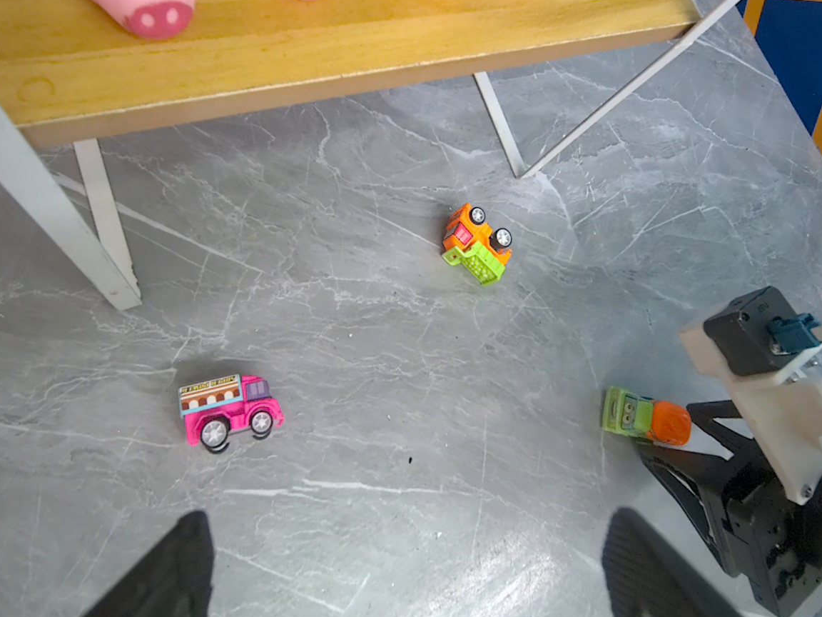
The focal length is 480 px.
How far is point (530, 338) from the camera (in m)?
0.344
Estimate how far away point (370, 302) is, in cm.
31.1
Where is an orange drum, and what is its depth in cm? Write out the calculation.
Pixel: (627, 415)
Opposite edges: (602, 407), (690, 429)
Size in the image = √((690 - 602)² + (429 - 407)²) = 91 px
True size ≈ 6.1 cm
Depth = focal length · true size / size in the image = 480 · 6.1 / 91 = 32.2 cm
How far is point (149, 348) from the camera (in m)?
0.262
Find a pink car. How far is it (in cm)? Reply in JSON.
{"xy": [229, 412], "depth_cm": 24.2}
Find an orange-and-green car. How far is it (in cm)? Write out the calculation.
Pixel: (477, 244)
Opposite edges: (447, 224), (508, 262)
Size in the image = √((508 - 447)² + (262 - 224)²) = 72 px
True size ≈ 4.8 cm
Depth = focal length · true size / size in the image = 480 · 4.8 / 72 = 32.0 cm
